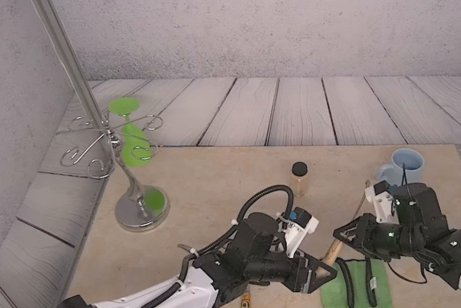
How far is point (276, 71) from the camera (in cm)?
107.0
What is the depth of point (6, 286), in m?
0.780
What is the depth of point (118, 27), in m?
0.970
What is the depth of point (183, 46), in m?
1.011
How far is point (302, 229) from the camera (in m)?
0.718
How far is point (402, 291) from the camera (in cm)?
92.7
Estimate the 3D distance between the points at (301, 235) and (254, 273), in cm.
11.5
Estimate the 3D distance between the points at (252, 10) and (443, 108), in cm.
64.4
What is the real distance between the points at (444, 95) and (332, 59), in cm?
36.7
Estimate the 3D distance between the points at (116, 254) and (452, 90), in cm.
104.5
